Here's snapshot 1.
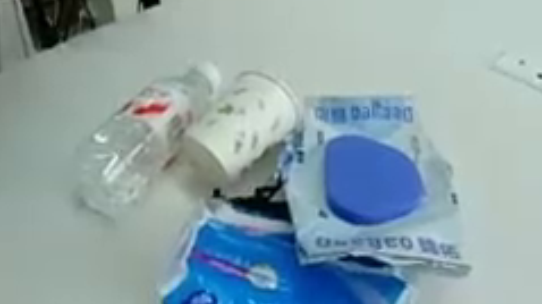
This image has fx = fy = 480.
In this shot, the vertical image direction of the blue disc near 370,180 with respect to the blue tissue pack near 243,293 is up.
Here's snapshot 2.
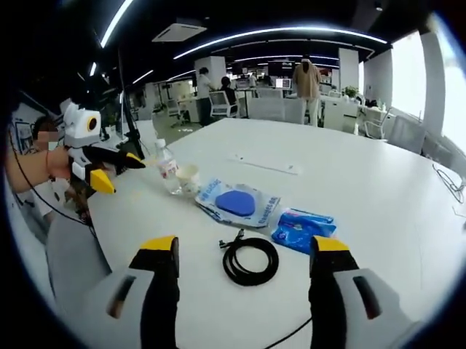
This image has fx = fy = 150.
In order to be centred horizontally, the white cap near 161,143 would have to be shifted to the right.
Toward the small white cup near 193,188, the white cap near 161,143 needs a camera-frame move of 3.5 inches to the right, 5.0 inches down and 1.1 inches forward.
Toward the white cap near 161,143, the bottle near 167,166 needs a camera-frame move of 0.5 inches to the left, 2.6 inches up and 0.8 inches back.
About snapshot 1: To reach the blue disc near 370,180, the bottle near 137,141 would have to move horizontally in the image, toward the right.
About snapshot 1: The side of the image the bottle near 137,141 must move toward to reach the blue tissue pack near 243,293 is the right.
